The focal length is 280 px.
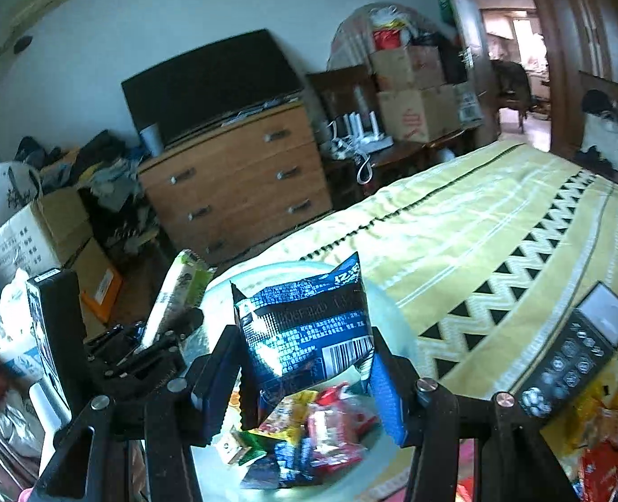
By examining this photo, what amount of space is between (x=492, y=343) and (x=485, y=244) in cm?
24.2

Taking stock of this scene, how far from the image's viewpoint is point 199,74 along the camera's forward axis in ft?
3.411

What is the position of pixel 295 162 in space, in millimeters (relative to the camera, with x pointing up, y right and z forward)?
(389, -57, 1162)

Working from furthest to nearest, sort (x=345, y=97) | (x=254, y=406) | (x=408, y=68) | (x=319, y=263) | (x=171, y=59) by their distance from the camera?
(x=345, y=97) > (x=408, y=68) > (x=171, y=59) > (x=319, y=263) > (x=254, y=406)

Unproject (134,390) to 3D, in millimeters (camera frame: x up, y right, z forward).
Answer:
(-80, -101, 121)

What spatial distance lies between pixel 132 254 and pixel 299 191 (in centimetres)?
78.4

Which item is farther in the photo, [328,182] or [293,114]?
[328,182]

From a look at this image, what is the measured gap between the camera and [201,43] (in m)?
1.044

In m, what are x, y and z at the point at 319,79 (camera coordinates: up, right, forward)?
(0.981, 0.067, 1.349)

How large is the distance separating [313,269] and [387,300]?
0.389 ft

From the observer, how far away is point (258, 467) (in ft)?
0.812

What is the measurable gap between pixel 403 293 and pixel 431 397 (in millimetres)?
413

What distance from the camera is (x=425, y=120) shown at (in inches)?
50.98

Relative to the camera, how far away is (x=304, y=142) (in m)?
1.140

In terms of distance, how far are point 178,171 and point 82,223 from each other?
43.0 centimetres

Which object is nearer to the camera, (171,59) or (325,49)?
(171,59)

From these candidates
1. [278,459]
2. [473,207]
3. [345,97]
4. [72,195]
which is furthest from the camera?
[345,97]

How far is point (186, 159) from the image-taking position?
95.1 centimetres

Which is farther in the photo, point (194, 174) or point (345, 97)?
point (345, 97)

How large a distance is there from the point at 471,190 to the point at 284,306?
29.52 inches

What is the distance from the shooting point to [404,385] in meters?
0.075

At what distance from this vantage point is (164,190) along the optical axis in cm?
95.9

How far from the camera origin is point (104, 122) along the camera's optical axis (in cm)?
97.7
